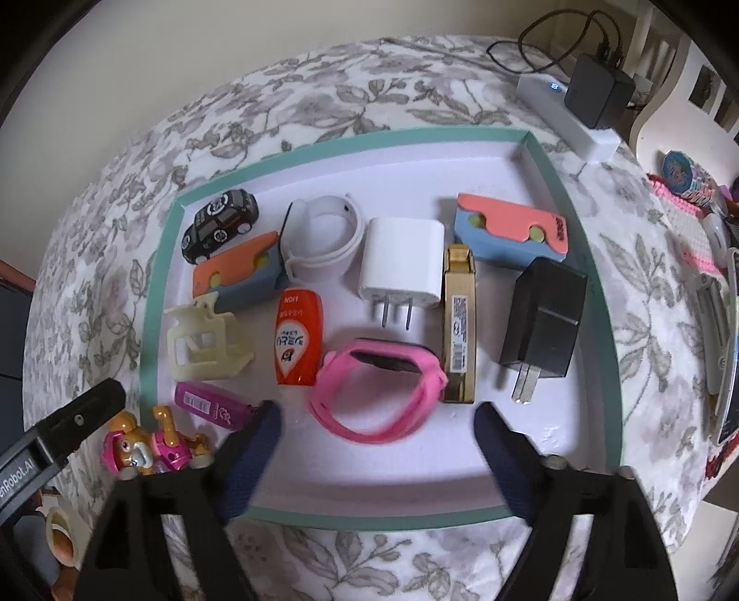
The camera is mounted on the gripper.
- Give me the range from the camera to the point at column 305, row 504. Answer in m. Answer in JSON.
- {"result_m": 0.143}
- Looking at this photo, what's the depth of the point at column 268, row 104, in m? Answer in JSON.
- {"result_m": 0.246}
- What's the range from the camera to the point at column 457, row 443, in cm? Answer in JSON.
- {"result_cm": 14.0}
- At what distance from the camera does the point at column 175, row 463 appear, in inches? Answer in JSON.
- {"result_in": 5.0}
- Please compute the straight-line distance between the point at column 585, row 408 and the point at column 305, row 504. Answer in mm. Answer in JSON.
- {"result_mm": 178}
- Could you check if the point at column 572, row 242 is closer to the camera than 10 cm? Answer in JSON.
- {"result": false}
